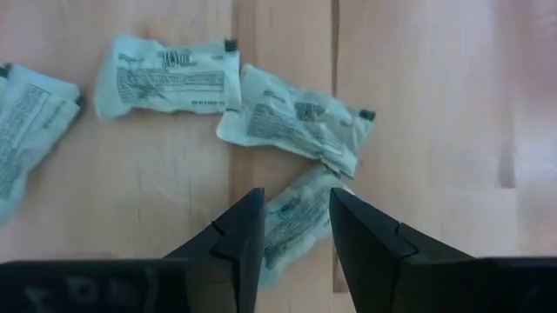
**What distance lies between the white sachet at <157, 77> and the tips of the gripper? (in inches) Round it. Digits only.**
3

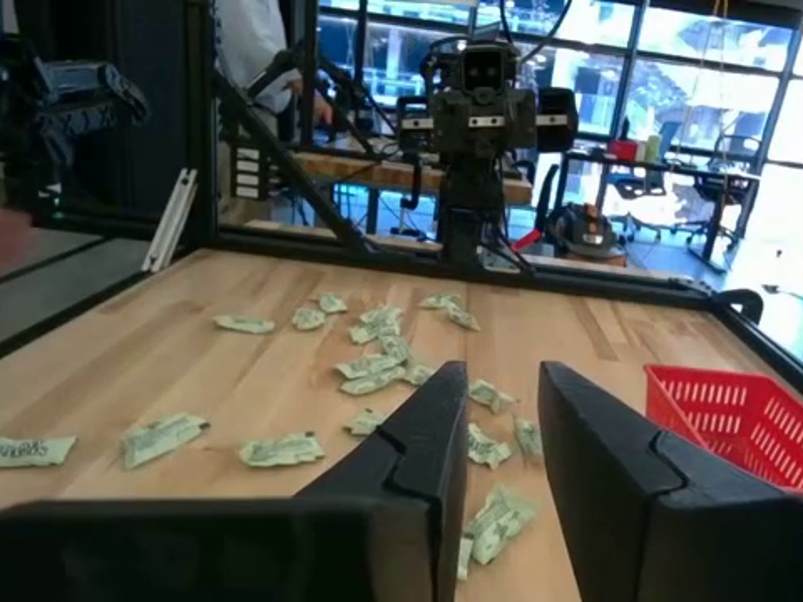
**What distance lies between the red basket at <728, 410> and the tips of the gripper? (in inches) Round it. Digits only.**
16

